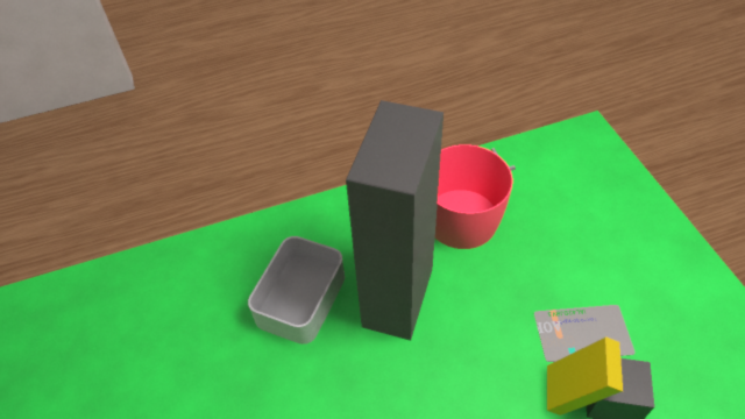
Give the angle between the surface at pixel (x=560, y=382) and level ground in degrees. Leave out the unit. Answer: 63
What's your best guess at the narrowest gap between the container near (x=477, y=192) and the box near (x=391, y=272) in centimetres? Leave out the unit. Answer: 2.8
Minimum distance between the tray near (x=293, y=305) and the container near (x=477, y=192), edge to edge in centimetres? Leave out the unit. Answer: 10.1
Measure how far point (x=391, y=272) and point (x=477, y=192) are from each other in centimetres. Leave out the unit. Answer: 23.0
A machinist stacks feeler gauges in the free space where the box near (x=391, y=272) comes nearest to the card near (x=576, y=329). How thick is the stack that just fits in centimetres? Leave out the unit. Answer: 11.0
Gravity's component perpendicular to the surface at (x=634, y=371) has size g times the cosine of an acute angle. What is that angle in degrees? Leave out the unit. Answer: 0
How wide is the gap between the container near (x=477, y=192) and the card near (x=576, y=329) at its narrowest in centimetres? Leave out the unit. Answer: 9.2
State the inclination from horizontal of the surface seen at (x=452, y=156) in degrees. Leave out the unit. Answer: 88
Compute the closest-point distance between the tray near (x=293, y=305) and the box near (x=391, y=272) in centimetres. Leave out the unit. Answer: 3.5
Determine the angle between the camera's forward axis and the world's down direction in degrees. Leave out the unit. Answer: 37
